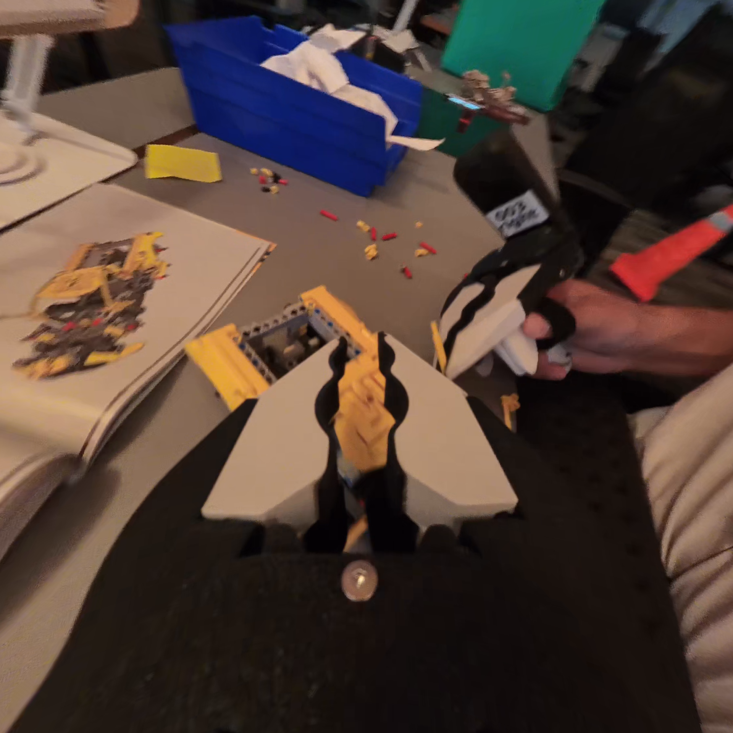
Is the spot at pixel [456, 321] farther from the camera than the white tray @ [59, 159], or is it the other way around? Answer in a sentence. The white tray @ [59, 159] is the more distant one.
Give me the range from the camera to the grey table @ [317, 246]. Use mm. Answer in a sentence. I'd say 359 mm.
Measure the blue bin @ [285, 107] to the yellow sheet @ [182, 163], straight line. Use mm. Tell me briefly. roughly 146 mm
